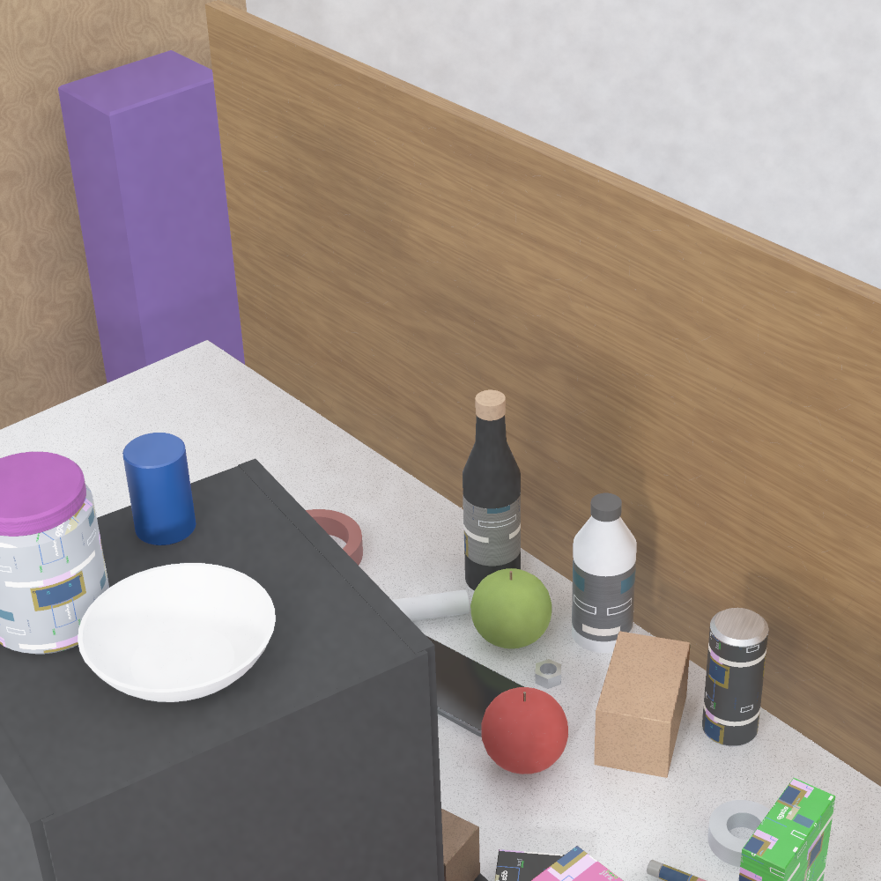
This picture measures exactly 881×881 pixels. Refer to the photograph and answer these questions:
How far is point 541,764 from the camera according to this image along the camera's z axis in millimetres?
1560

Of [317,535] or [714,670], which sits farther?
[714,670]

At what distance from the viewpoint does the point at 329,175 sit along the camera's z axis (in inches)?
78.27

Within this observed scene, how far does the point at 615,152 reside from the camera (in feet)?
11.98

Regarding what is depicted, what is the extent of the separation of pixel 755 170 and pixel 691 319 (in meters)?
2.08

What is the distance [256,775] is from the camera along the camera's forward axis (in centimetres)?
111.5

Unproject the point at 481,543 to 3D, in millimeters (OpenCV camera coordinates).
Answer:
(43, 107, 1771)

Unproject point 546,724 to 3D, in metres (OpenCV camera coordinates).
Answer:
(0.097, 0.260, 1.554)

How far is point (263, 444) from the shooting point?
6.737 ft

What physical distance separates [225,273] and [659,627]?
3.650 ft

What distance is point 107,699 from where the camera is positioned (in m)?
1.12

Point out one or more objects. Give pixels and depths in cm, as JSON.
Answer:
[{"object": "jar", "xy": [47, 552], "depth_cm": 110.7}, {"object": "bottle", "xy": [603, 577], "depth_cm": 167.3}]

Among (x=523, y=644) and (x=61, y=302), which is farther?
(x=61, y=302)

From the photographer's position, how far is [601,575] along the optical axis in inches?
65.83

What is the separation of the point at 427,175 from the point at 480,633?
0.50m

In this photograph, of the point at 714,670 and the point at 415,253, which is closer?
the point at 714,670

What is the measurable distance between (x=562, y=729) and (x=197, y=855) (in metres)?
0.52

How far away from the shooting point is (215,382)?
217.1 cm
